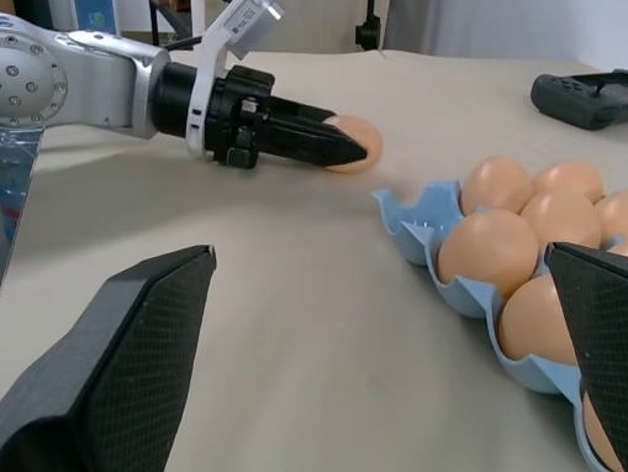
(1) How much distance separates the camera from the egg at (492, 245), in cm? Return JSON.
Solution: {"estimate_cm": 21.8}
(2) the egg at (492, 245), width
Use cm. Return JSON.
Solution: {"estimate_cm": 4.1}
